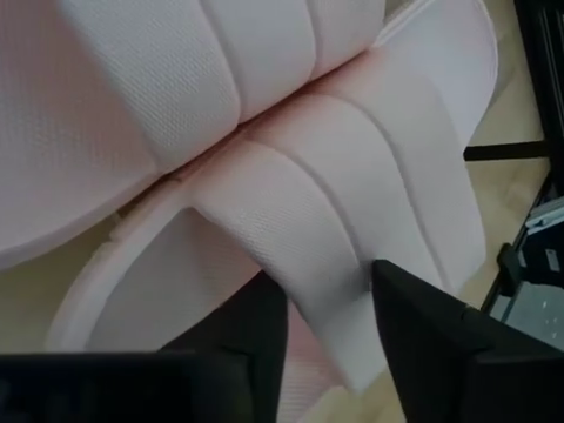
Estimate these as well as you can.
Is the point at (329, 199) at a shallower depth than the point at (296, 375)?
Yes.

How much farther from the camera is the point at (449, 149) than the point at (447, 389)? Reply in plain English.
Looks like 6.7 cm.

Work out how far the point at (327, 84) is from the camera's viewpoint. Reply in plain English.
Depth: 12.0 cm.

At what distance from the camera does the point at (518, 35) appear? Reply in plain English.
Roughly 40.4 cm from the viewpoint.

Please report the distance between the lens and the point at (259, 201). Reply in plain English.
That's 10.0 cm.

